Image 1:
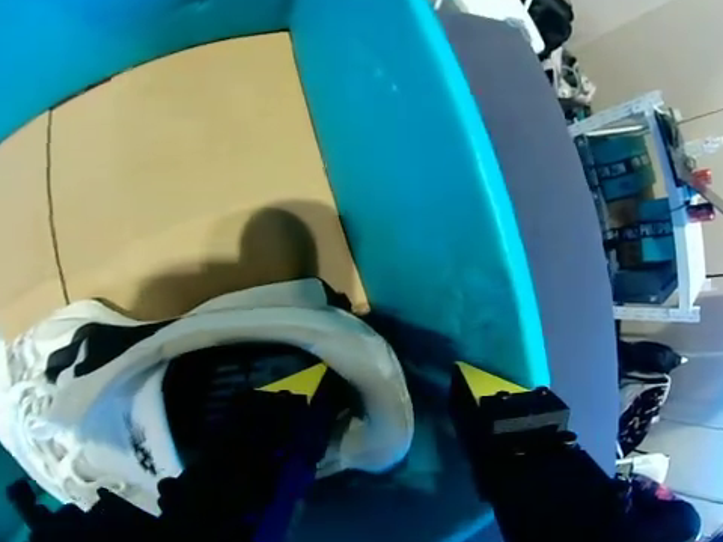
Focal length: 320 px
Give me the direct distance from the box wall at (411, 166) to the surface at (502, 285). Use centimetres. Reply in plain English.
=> Around 5.6 centimeters, point to point.
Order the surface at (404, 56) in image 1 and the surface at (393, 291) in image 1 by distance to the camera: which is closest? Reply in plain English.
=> The surface at (404, 56) in image 1 is in front.
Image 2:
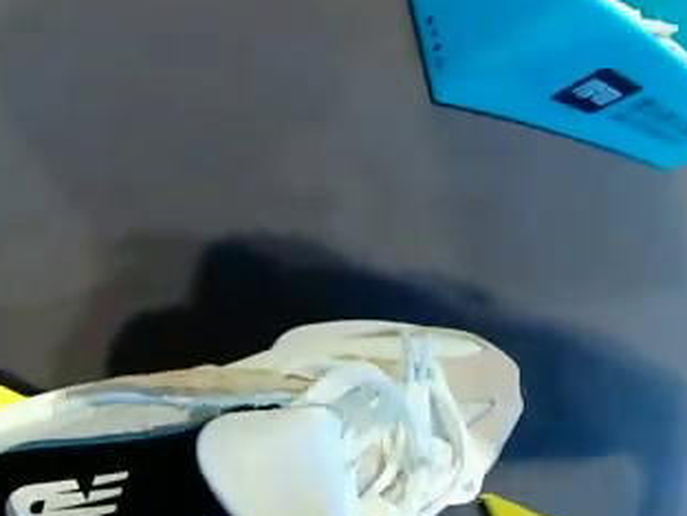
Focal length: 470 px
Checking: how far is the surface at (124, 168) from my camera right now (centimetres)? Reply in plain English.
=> Estimated at 21.8 centimeters.
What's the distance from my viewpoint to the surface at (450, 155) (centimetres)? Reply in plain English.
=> Around 30.8 centimeters.
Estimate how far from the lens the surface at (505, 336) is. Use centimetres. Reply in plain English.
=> 29.2 centimeters, roughly.
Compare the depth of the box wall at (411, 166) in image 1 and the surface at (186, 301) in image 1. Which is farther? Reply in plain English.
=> The surface at (186, 301) in image 1 is further.
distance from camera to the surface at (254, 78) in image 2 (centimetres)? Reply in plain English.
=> It's about 26.0 centimeters away.
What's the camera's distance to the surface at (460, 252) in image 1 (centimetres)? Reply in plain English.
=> 10.6 centimeters.
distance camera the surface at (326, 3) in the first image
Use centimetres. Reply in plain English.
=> Its depth is about 12.6 centimeters.
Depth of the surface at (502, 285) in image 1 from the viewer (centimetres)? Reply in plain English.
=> It's roughly 9.2 centimeters from the lens.
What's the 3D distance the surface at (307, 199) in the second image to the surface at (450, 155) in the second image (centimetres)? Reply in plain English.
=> Straight line: 11.3 centimeters.
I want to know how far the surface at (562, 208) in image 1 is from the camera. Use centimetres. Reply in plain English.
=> Somewhere near 29.4 centimeters.
